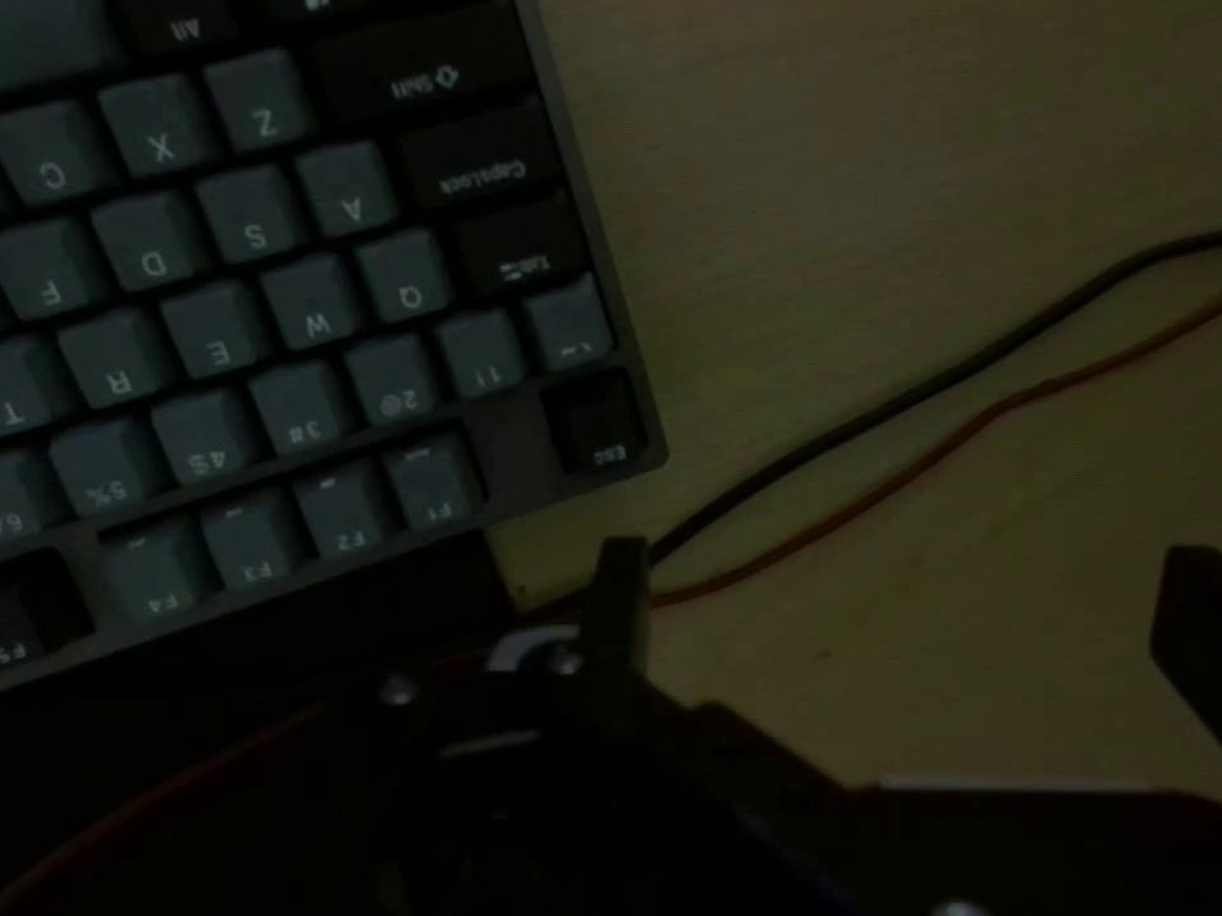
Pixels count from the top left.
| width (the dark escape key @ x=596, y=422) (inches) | 0.8 |
